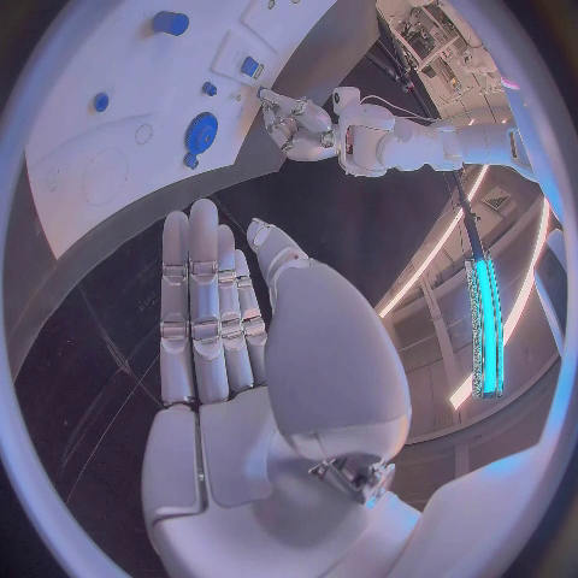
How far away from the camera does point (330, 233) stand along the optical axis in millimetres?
1010

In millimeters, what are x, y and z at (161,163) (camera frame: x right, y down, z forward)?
(-182, -152, 177)

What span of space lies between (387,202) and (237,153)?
3.051 ft

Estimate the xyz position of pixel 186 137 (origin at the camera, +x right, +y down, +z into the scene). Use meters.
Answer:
(-0.147, -0.184, 0.180)

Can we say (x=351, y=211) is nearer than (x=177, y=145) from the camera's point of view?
No

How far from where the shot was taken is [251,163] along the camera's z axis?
44.7 cm

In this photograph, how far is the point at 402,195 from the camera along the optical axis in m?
0.796

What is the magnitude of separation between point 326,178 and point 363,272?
0.576 m

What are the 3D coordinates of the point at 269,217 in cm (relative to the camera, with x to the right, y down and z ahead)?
(-9.0, -37.9, 103.5)

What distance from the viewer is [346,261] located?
3.525 ft

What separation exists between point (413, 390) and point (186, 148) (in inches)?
107.53

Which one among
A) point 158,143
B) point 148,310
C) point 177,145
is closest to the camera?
point 158,143

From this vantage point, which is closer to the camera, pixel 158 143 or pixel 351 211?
pixel 158 143

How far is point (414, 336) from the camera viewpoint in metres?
1.976

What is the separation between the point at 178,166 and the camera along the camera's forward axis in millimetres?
214

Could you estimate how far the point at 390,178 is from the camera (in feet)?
2.537

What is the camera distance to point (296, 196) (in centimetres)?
93.6

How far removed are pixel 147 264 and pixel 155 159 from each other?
627 millimetres

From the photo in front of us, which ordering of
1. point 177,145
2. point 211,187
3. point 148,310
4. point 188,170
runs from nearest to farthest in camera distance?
point 177,145 < point 188,170 < point 211,187 < point 148,310

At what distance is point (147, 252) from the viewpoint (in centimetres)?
60.8

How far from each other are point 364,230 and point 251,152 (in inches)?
32.77

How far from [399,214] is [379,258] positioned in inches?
10.81

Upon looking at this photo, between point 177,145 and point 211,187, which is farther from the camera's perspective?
point 211,187
